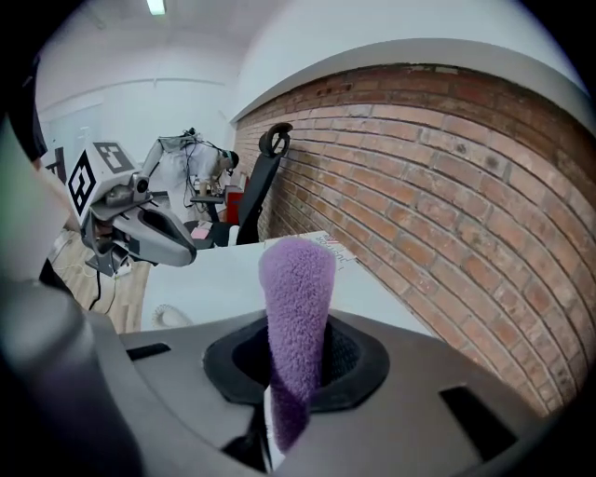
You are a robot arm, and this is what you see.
- What's the as-the-crow-flies distance from point (x=398, y=324) to point (x=307, y=123), in mm? No need to be exact. Write numbers in words.
- nine hundred nineteen millimetres
- Guess how far point (x=262, y=115) is from the lens. I need it in mm. No need to be exact. Write numbers in words.
- one thousand ninety-seven millimetres
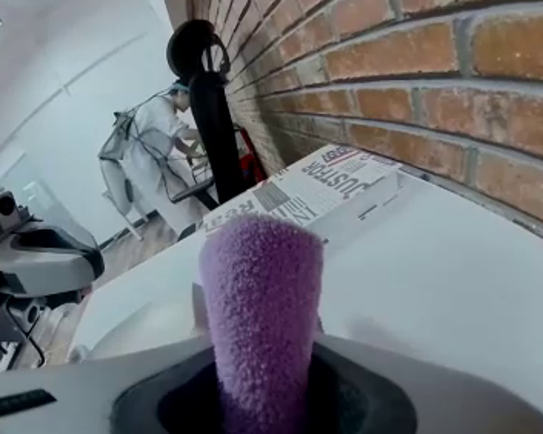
- What's the as-the-crow-flies distance from point (x=362, y=45) to point (x=151, y=288), in mm? No need to be exact. Write numbers in words.
- four hundred fifty-seven millimetres
- Guess how far point (x=99, y=230) is from the lens. I need it in mm. No need to be exact. Write numbers in words.
- two thousand nine hundred eighty-four millimetres
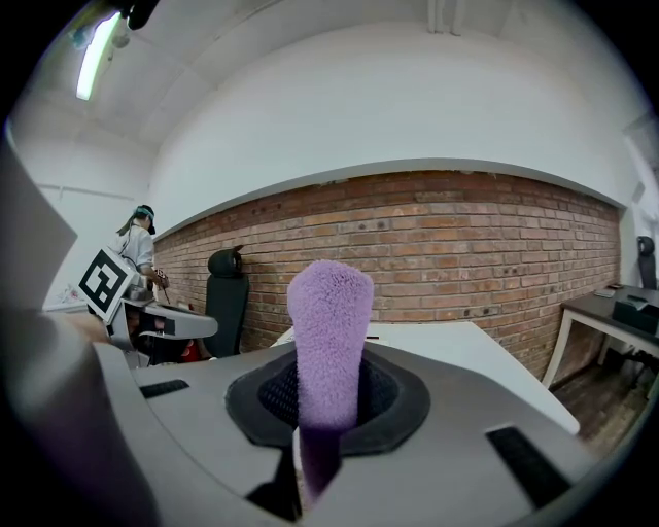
- What's the as-the-crow-flies distance from point (x=245, y=233) to point (x=328, y=182), in mm? No need to be exact. Write numbers in words.
- six hundred eight millimetres
- Guess how far point (x=328, y=182) is from the lens. I need it in mm. No need to be exact. Write numbers in words.
- seven hundred forty-one millimetres
